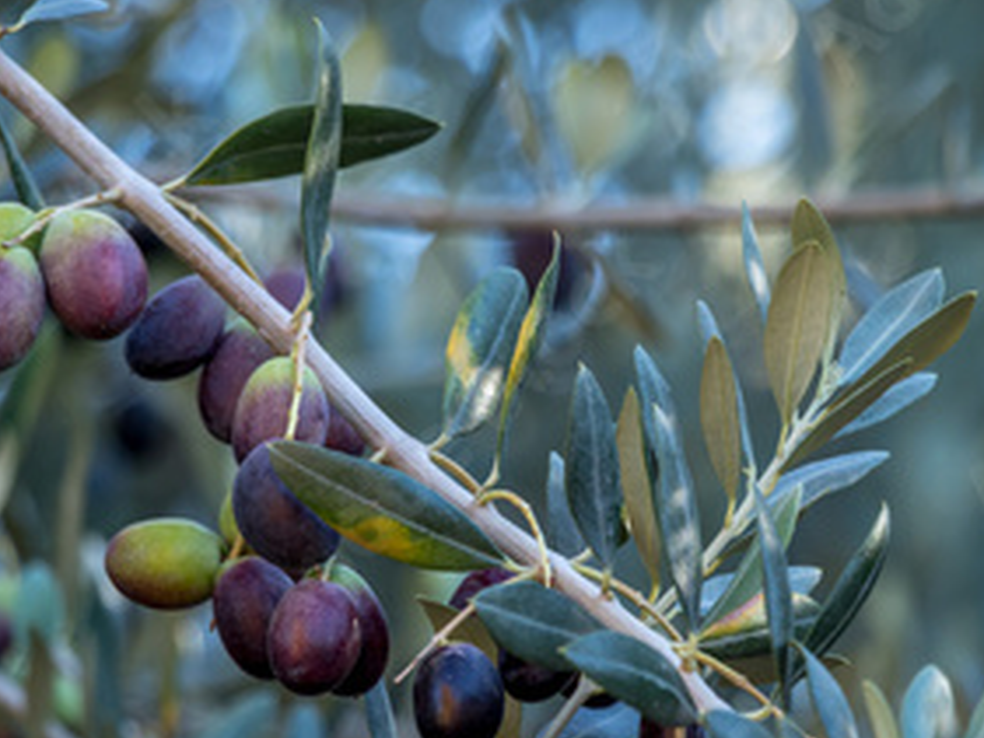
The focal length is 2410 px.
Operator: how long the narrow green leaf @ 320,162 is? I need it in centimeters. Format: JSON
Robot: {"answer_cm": 4.3}
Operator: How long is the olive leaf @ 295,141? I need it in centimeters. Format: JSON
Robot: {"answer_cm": 4.2}
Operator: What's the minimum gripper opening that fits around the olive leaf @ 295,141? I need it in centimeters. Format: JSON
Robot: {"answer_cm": 1.1}
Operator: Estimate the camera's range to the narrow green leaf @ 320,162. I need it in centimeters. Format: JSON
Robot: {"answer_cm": 38.1}
